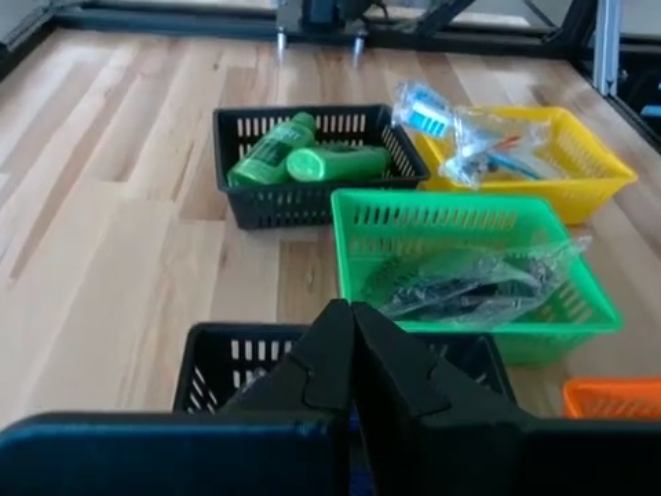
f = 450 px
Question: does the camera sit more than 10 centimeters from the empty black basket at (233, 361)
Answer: Yes.

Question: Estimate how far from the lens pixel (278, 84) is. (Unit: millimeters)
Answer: 536 millimeters.

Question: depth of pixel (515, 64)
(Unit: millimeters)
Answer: 649 millimeters.

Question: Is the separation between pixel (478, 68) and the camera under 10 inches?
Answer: No.

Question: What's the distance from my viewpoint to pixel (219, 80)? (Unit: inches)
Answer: 20.9 inches.

